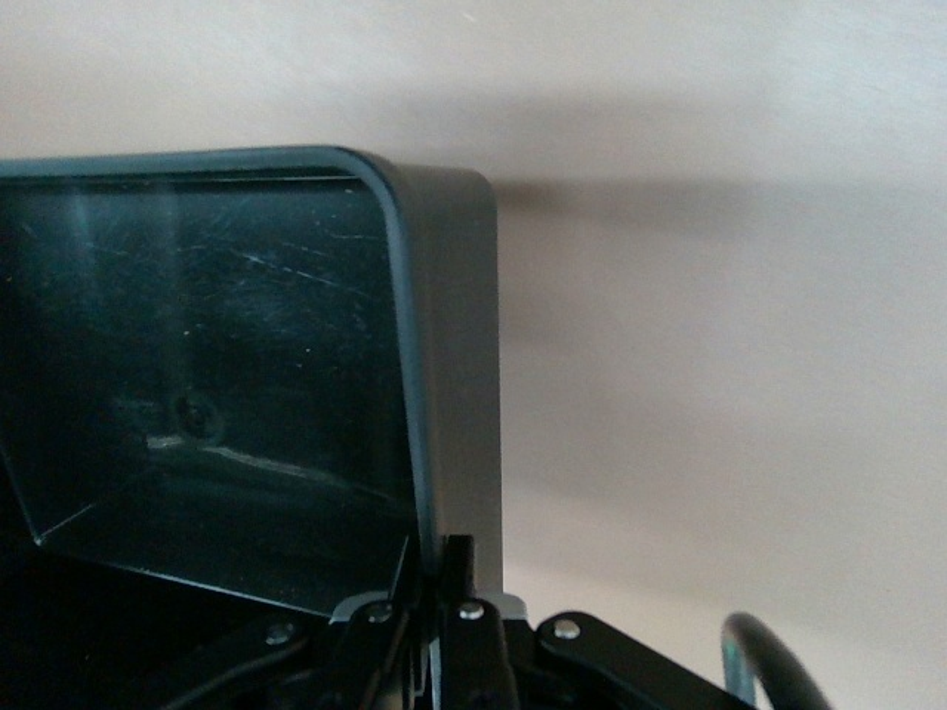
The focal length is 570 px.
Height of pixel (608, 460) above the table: 0.0 inches.
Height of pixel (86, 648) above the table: 8.3 inches.
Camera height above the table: 12.2 inches.
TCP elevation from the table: 7.8 inches.
